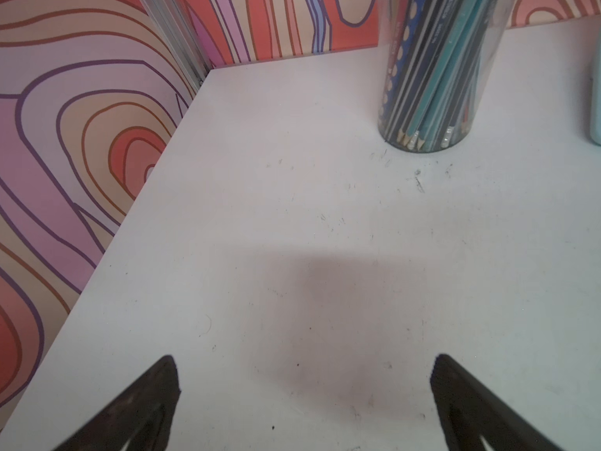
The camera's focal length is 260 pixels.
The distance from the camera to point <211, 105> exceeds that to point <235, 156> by 7 cm.
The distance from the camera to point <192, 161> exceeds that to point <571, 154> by 12 cm.
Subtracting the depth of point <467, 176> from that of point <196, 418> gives -4 cm.
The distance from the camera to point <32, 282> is 27 cm.
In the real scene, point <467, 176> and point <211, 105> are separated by 34 cm, point to point.
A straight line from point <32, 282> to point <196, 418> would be 23 cm long.
